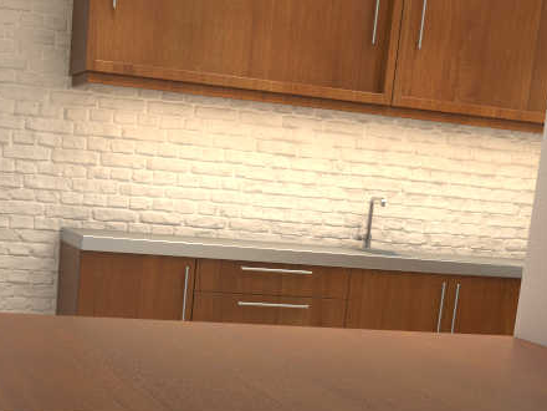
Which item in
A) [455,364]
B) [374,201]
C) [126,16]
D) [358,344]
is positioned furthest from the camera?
[374,201]

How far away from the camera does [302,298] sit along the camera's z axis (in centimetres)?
580

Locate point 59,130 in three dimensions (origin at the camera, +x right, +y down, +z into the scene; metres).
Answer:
(-1.15, -0.40, 5.90)

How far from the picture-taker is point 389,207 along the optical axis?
662 cm

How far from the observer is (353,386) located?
6.30ft

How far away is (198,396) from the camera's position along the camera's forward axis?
1.70 meters

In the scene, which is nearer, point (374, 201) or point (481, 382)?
point (481, 382)

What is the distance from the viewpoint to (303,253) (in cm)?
577

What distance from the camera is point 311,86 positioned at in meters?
5.90

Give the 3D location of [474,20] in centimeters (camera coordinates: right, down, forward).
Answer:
(108, -98, 625)

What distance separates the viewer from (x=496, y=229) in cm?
689

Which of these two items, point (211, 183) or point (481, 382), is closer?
point (481, 382)

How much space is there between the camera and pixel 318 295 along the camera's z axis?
230 inches

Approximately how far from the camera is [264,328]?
8.48 feet

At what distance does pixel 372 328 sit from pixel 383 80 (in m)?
1.32

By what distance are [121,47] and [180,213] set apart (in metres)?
1.04

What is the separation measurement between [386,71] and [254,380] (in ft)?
14.2

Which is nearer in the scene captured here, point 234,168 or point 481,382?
point 481,382

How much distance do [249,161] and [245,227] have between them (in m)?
0.37

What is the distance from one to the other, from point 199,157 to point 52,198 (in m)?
0.86

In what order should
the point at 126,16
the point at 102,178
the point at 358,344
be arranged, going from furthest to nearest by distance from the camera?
the point at 102,178
the point at 126,16
the point at 358,344

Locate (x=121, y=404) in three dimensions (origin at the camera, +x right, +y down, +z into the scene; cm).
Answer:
(-23, 29, 159)

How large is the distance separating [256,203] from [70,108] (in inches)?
46.5
